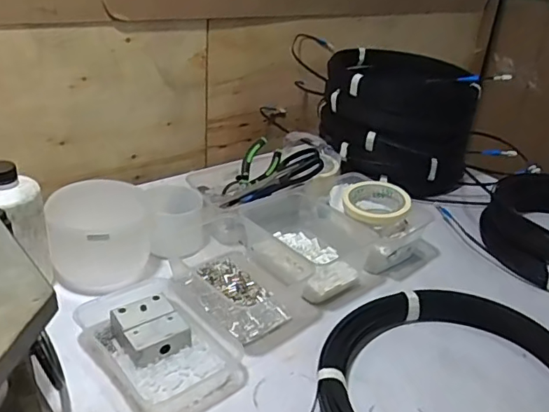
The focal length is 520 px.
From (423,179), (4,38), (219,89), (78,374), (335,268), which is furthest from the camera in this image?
(219,89)

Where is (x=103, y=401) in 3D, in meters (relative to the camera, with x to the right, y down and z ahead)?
(-0.166, 0.191, 0.515)

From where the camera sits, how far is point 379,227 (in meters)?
0.73

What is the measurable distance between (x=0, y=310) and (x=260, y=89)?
0.90 meters

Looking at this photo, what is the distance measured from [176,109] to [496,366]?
72.4 centimetres

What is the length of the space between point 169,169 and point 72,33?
0.32 metres

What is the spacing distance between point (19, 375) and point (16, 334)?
0.475 feet

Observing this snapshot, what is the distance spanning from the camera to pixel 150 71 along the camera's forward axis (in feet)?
3.13

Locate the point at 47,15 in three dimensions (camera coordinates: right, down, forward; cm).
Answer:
(-34.1, -28.7, 79.9)

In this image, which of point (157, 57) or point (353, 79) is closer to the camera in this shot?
point (353, 79)

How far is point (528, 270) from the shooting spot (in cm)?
70.8

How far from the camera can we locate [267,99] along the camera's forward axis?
3.786 ft

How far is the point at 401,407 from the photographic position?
20.48 inches

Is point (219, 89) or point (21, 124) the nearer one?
point (21, 124)

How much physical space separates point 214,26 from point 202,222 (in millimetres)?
453

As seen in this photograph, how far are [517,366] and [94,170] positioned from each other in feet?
2.50

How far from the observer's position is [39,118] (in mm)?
872

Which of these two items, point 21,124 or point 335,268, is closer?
point 335,268

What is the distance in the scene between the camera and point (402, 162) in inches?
34.63

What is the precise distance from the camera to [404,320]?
0.63m

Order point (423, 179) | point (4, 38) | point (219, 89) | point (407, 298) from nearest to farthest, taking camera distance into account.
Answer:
point (407, 298) < point (4, 38) < point (423, 179) < point (219, 89)

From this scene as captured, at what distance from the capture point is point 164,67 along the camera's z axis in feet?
3.18

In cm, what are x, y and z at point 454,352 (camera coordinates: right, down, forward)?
(20.9, 17.0, 59.1)
